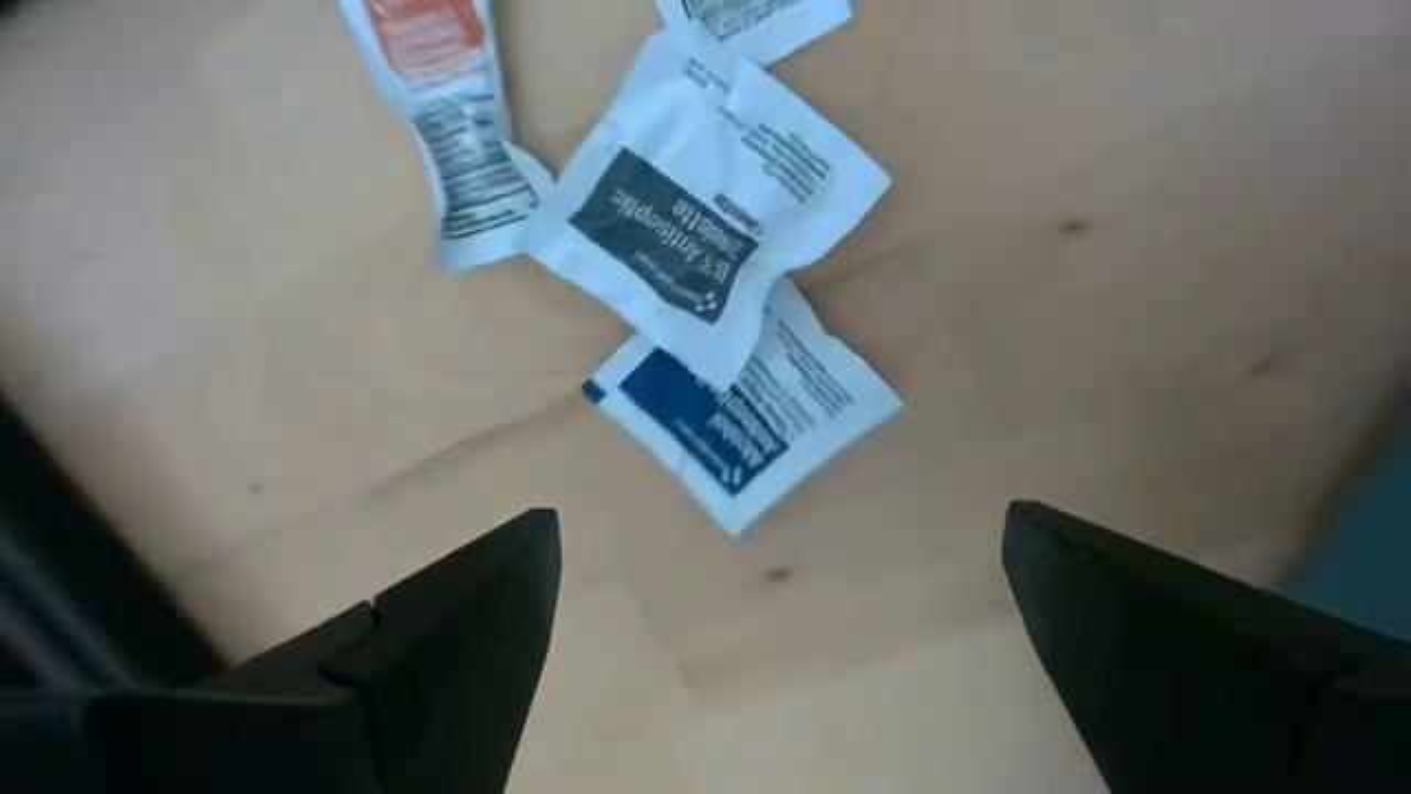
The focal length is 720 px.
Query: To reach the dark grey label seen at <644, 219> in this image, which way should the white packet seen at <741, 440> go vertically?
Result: up
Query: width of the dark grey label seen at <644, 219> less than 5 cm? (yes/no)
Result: yes
